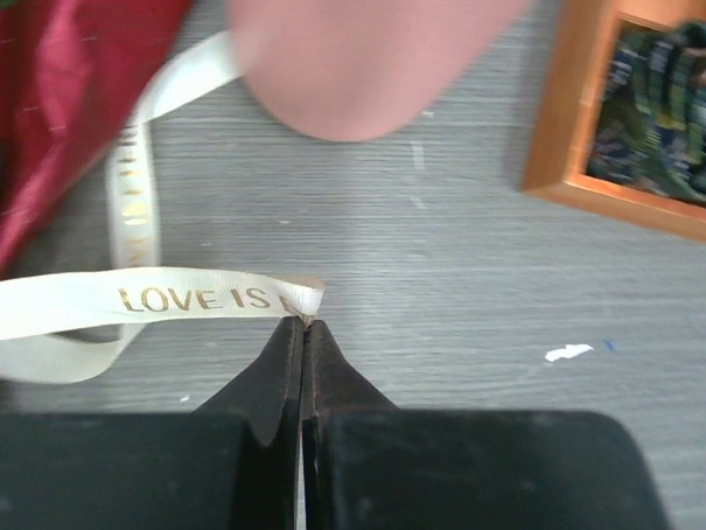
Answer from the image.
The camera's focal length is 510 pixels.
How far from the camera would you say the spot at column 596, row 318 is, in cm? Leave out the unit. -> 31.9
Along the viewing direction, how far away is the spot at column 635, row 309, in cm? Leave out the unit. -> 32.4
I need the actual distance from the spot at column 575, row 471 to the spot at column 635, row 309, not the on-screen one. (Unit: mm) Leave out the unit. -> 332
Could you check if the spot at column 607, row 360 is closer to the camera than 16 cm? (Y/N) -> N
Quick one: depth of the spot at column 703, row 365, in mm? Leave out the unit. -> 335
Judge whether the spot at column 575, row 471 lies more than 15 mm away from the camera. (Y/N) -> Y
